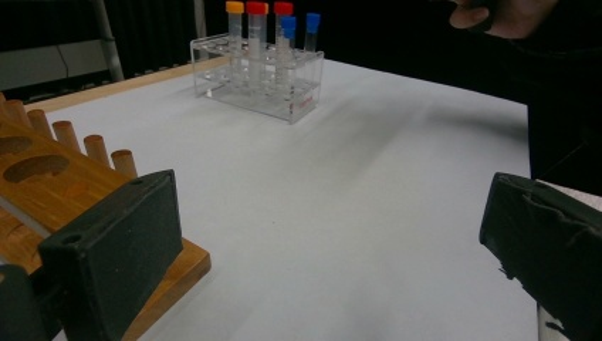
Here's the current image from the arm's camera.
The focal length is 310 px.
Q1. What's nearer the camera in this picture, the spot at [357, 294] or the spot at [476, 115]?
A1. the spot at [357, 294]

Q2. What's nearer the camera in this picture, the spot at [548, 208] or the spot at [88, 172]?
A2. the spot at [548, 208]

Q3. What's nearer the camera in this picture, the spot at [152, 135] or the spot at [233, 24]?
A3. the spot at [152, 135]

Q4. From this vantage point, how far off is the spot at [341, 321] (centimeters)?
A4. 17.4 centimeters

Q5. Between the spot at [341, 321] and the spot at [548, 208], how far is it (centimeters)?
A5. 13.6 centimeters

